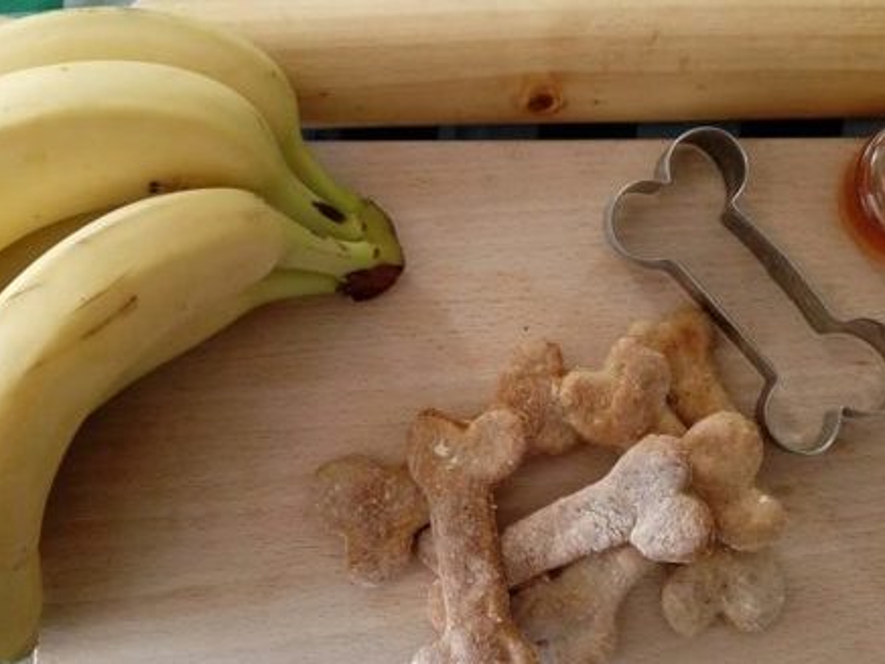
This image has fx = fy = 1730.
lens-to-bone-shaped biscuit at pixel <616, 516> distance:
20.9 inches.
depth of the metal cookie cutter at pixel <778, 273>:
22.3 inches.
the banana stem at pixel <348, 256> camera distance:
21.3 inches.
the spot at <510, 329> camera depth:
22.3 inches.
